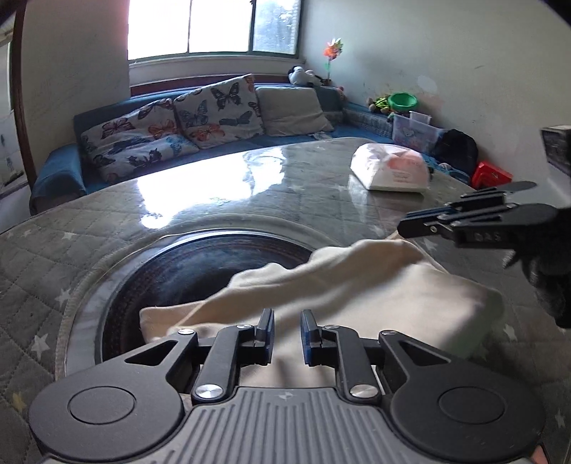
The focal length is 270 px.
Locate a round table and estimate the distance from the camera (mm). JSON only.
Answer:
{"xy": [118, 228], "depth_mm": 283}

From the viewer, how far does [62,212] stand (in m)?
0.303

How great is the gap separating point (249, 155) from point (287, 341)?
416 millimetres

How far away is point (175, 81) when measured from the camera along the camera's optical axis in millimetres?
1667

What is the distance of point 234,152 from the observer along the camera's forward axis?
1.501m

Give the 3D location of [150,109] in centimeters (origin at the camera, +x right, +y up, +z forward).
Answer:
(-84.2, 86.9, 130.4)

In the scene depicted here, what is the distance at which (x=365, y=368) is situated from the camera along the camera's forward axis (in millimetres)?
71

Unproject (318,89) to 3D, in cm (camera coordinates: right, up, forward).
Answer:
(29.4, 151.0, 213.8)

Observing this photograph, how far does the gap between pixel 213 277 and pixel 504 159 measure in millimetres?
2313

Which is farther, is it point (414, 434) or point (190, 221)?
point (190, 221)

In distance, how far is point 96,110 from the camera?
3.742 feet

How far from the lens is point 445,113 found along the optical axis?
1734 millimetres

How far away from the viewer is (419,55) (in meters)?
1.635

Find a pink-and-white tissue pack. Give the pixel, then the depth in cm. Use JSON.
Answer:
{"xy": [390, 171], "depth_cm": 39.5}

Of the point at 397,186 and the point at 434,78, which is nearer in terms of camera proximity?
the point at 397,186

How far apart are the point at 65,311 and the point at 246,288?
18.0cm

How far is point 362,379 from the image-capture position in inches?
2.53

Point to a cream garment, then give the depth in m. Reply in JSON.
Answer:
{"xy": [374, 292], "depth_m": 0.212}

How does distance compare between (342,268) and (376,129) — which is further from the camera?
(376,129)

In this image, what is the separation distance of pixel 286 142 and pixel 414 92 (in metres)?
1.341

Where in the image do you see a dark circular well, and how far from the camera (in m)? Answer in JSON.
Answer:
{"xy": [200, 264], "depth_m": 0.250}
